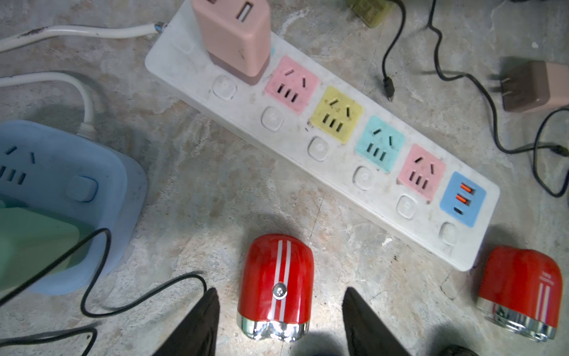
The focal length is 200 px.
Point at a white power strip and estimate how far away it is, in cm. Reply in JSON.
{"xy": [307, 172], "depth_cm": 15.7}
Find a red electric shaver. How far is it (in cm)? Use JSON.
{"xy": [277, 286], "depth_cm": 14.4}
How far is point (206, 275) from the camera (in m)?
0.168
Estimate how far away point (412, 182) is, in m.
0.164
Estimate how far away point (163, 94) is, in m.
0.174
